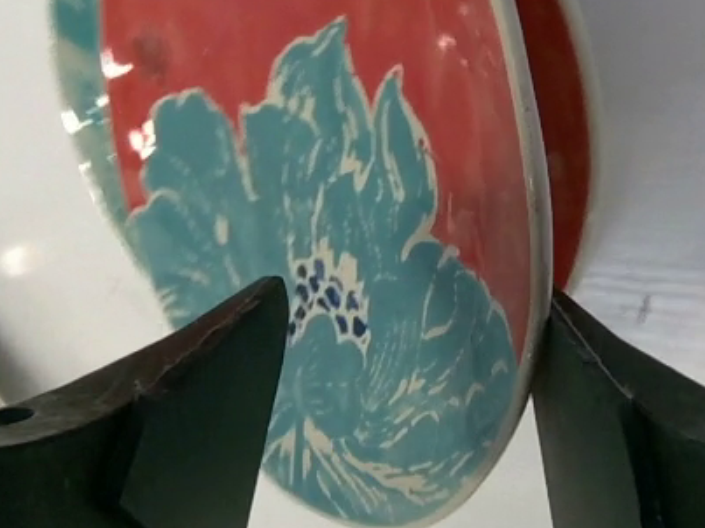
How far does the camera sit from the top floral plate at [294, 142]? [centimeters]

Approx. 19.9 cm

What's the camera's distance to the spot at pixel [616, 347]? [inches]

Approx. 3.9 in

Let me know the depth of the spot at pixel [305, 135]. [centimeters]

Approx. 19.4 cm

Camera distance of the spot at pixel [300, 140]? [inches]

Approx. 7.7 in

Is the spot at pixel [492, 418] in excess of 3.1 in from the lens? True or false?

True

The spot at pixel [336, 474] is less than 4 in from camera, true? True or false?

False

